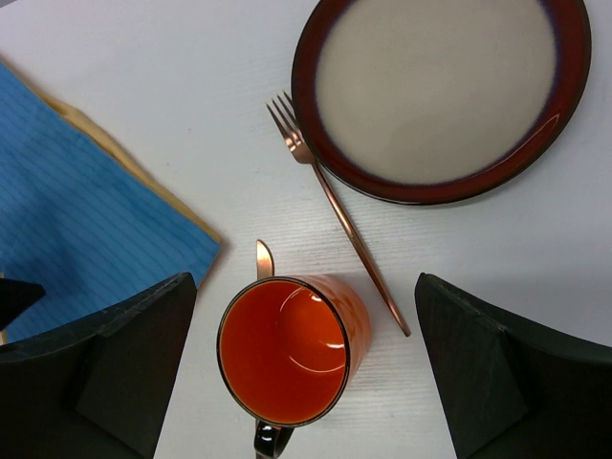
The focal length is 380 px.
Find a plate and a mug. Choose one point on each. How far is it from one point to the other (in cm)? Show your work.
Plate: at (427, 100), depth ≈ 28.8 cm
Mug: at (294, 337), depth ≈ 30.9 cm
Difference in the image plane ≈ 21.4 cm
Depth difference = 30.9 − 28.8 = 2.1 cm
Total distance = √(difference in the image plane² + depth difference²) = √(21.4² + 2.1²) = 21.5 cm
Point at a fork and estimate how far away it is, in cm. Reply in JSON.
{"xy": [288, 126], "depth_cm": 32.2}
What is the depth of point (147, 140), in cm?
37.6
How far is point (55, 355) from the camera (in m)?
0.069
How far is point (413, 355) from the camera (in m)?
0.279
